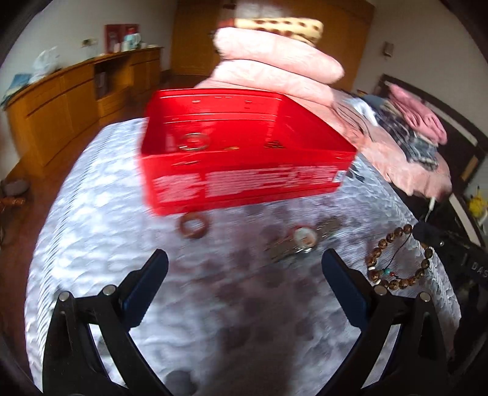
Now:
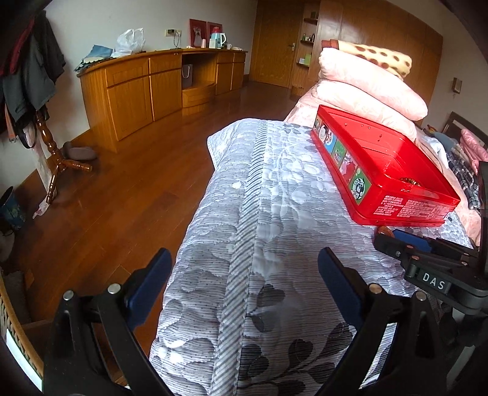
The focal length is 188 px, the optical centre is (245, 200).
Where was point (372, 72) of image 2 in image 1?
[273, 42]
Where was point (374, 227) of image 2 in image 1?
[180, 215]
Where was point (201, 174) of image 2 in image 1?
hidden
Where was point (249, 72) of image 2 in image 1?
[170, 67]
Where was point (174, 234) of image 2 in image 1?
hidden
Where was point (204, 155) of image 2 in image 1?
hidden
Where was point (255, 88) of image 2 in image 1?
[175, 82]
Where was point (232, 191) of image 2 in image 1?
[57, 207]
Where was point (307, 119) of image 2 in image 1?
hidden
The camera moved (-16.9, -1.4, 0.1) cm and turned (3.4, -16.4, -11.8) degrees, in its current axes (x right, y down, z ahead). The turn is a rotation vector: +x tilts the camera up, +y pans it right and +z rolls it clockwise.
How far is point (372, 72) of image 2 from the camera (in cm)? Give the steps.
Match in image 1: (273, 42)
Lens distortion: too large to triangulate
Estimated depth ≈ 59.6 cm
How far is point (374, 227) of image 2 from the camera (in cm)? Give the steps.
Match in image 1: (180, 215)
Lens distortion: too large to triangulate
Estimated depth ≈ 18.8 cm
